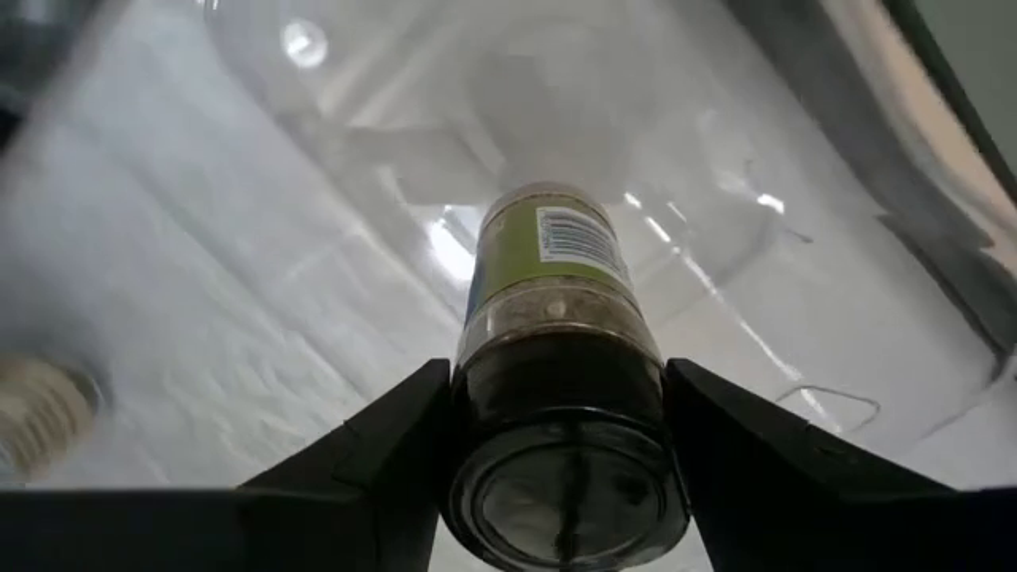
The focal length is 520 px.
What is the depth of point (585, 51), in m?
0.203
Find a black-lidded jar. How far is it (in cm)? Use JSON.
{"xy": [563, 493], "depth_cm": 8.8}
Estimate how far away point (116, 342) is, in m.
0.245
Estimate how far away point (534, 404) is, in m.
0.084
